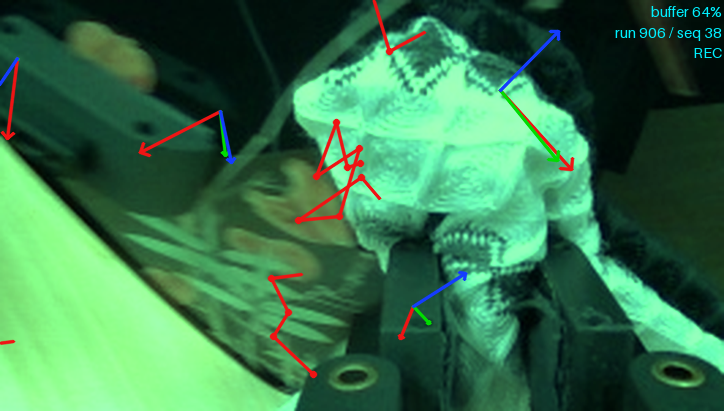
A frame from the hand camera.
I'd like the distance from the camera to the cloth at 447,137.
Roughly 7.8cm.
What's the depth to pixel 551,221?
Roughly 8.8cm.
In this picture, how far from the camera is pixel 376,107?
Roughly 7.8cm.
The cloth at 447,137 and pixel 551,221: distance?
Roughly 2.4cm.
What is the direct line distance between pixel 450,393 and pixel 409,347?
Roughly 1.7cm.
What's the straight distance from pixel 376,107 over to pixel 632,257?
Roughly 5.2cm.
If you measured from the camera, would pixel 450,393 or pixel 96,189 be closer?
Pixel 450,393.
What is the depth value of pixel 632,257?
Roughly 9.5cm.
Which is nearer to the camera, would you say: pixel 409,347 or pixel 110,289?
Pixel 409,347.
